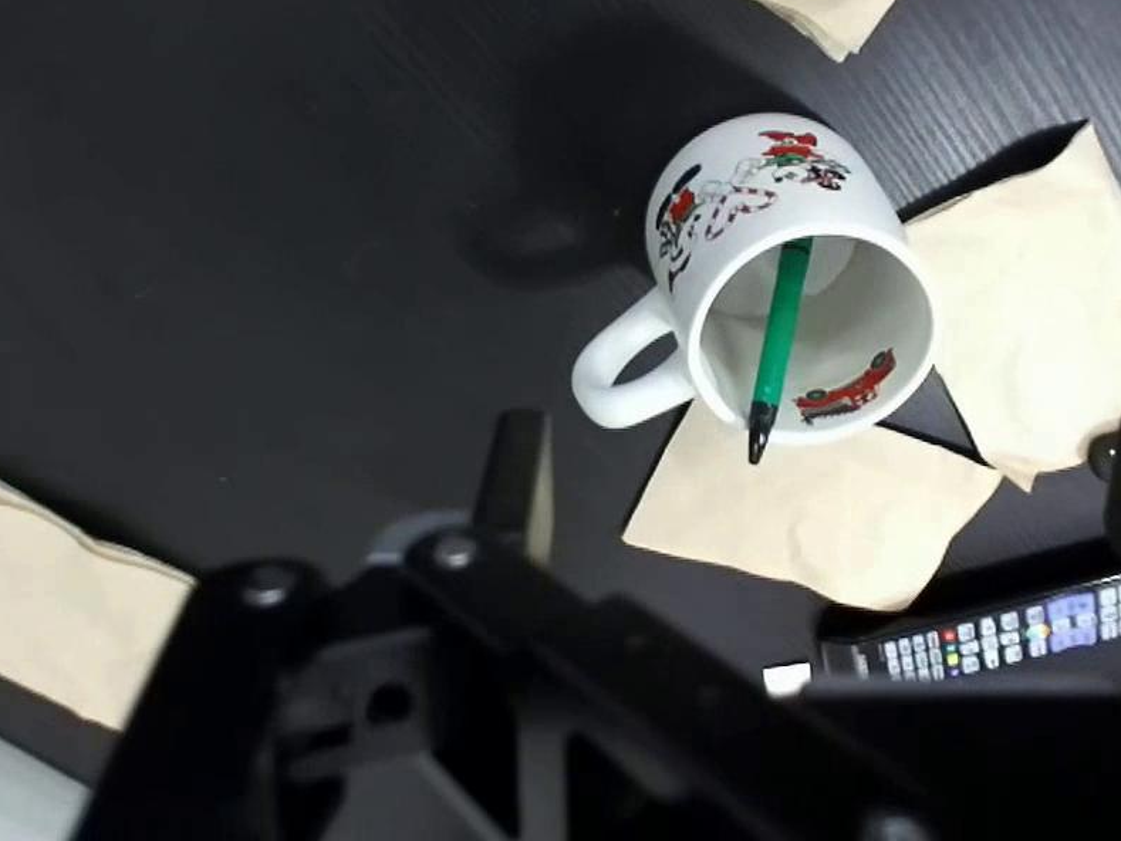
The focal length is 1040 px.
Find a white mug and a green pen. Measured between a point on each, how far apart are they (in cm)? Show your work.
White mug: at (766, 182), depth ≈ 36.4 cm
Green pen: at (784, 324), depth ≈ 38.1 cm
Offset in the image plane ≈ 5.0 cm
Depth offset = 38.1 − 36.4 = 1.7 cm
Straight-line distance = √(offset in the image plane² + depth offset²) = √(5.0² + 1.7²) = 5.3 cm
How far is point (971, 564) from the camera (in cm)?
55.6
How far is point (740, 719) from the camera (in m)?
0.083
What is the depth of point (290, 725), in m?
0.093
